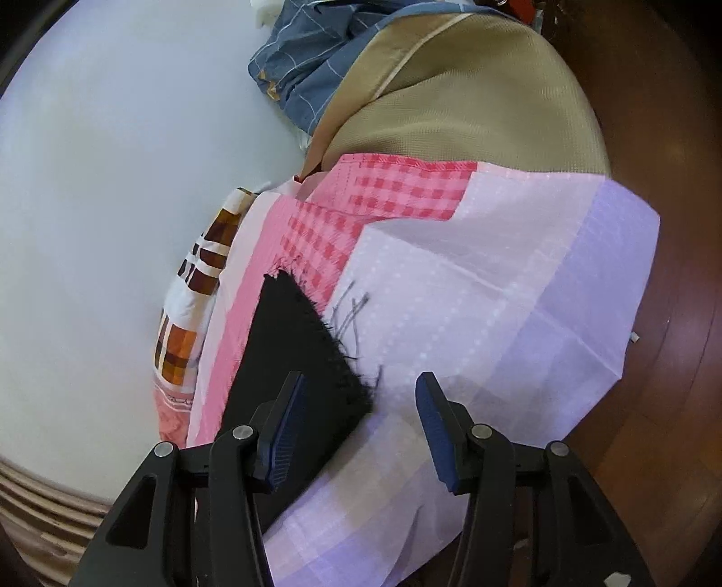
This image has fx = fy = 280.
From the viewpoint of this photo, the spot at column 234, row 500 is 1.9 inches away.
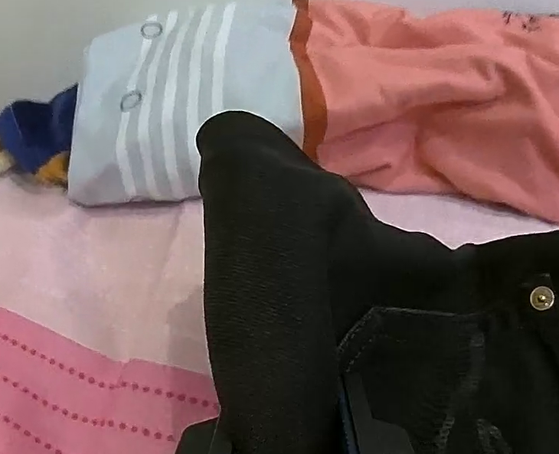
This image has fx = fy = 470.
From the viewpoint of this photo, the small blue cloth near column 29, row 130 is 11.4 inches away.
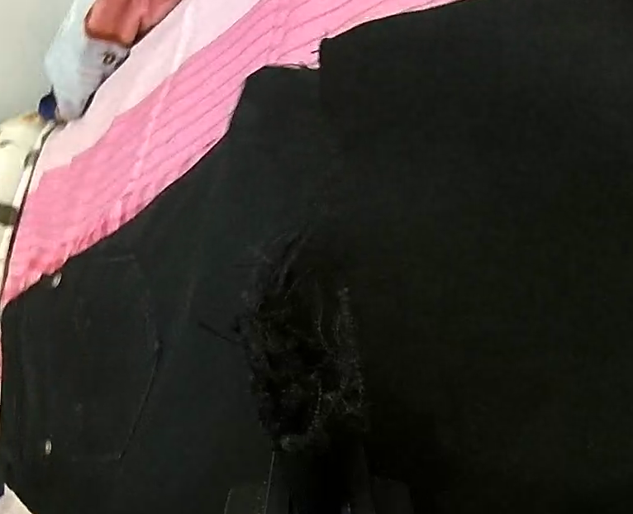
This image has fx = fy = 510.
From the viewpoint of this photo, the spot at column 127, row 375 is 8.5 inches away.
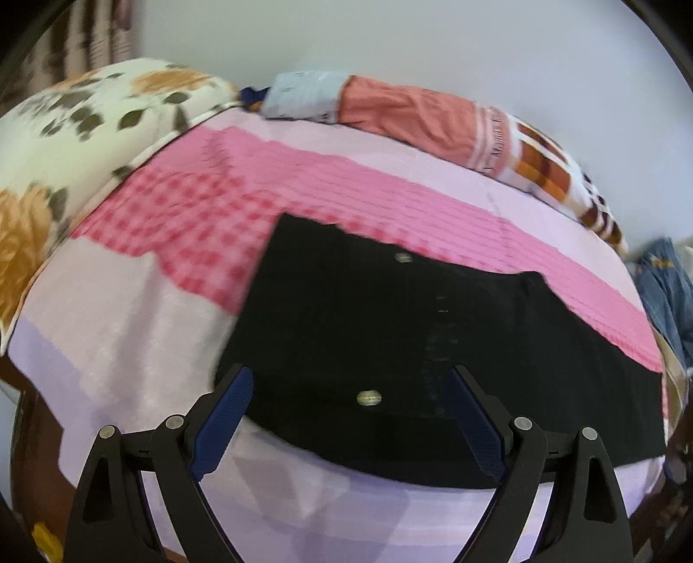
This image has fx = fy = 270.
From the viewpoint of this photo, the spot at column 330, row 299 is 7.1 inches away.
